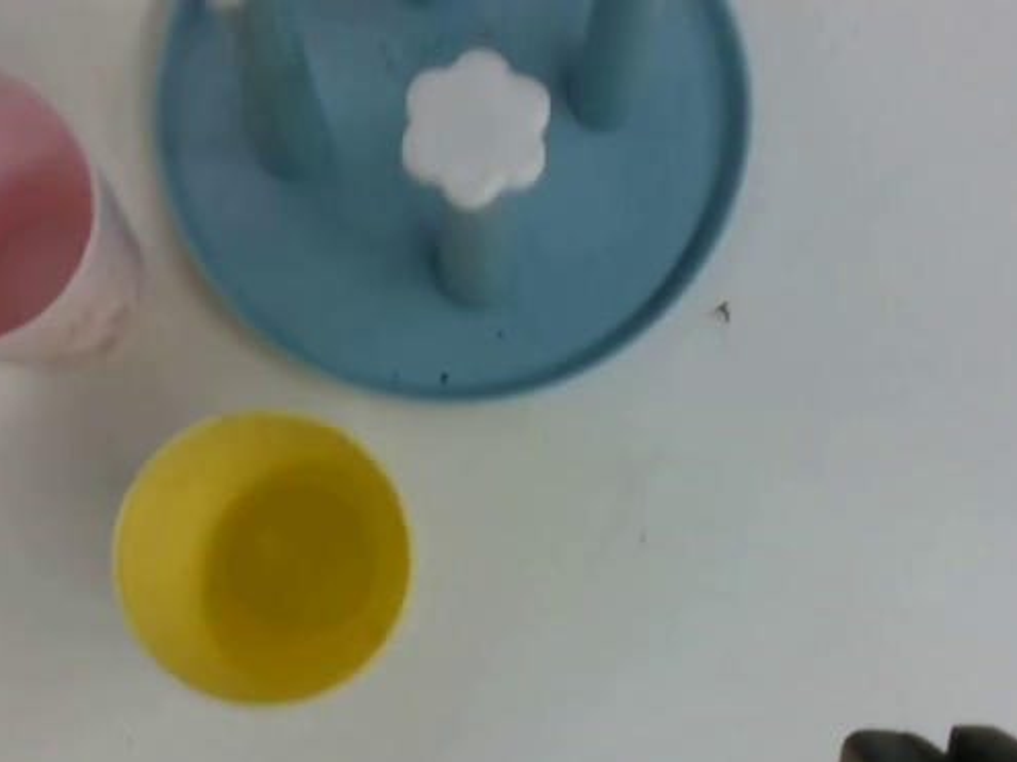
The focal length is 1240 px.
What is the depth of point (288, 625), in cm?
40.4
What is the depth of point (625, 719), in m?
0.407
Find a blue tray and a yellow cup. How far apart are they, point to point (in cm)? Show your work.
Blue tray: pixel (317, 261), depth ~ 41.8 cm
Yellow cup: pixel (261, 553), depth ~ 40.7 cm
Difference in the image plane ~ 10.0 cm
Depth difference = 41.8 - 40.7 = 1.1 cm
Total distance = sqrt(difference in the image plane**2 + depth difference**2) = sqrt(10.0**2 + 1.1**2) = 10.1 cm
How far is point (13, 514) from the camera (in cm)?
41.4
